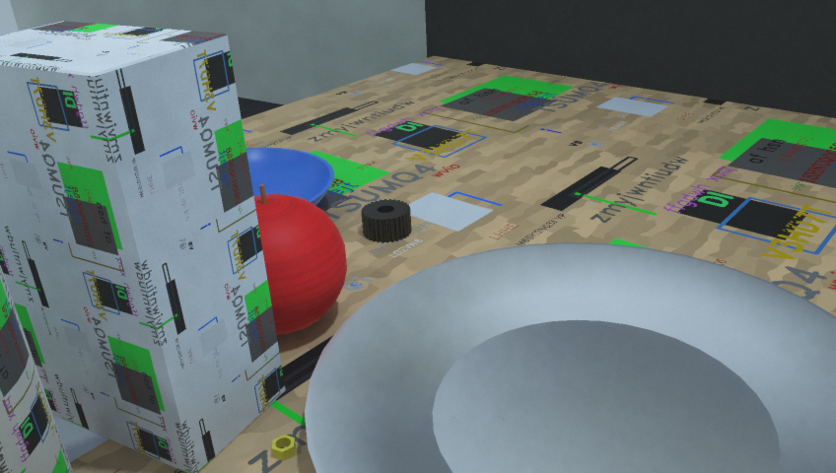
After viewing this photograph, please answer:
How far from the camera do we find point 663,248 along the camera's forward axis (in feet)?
1.575

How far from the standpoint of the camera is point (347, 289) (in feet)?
1.489

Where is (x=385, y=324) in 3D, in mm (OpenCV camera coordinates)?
(-17, 46, 386)

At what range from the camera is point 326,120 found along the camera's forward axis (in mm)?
753

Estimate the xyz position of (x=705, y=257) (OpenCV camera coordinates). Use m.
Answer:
(0.182, 0.013, 0.467)

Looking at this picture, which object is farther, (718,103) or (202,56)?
(718,103)

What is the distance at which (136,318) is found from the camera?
0.945ft

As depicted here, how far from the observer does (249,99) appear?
371.0cm

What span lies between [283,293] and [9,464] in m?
0.154

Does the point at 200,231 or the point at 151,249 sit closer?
the point at 151,249

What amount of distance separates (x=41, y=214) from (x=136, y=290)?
51mm

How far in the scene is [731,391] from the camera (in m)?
0.346

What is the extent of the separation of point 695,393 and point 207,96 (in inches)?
10.02

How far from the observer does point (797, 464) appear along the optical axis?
0.301m

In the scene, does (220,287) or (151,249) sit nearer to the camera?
(151,249)

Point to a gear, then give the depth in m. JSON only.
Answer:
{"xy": [386, 221], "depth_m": 0.498}

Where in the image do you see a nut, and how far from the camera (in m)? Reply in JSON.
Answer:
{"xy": [281, 443], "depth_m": 0.332}

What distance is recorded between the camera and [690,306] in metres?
0.398

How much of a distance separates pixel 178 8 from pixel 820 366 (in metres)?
3.861
